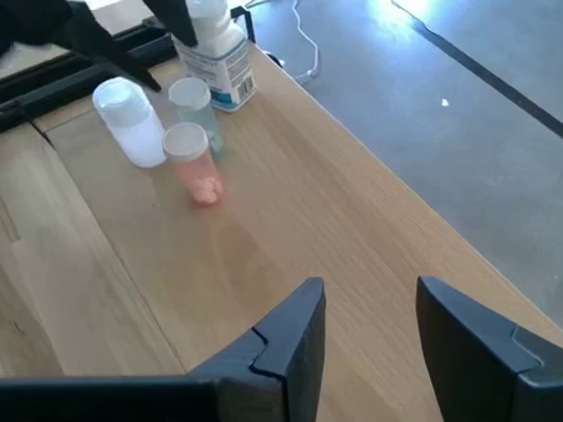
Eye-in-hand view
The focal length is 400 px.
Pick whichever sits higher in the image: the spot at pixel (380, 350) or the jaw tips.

the jaw tips

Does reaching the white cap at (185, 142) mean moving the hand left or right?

left

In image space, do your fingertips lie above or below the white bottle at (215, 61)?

below

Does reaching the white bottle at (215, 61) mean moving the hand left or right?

left

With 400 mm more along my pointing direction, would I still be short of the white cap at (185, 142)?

nope

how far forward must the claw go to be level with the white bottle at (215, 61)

224 mm

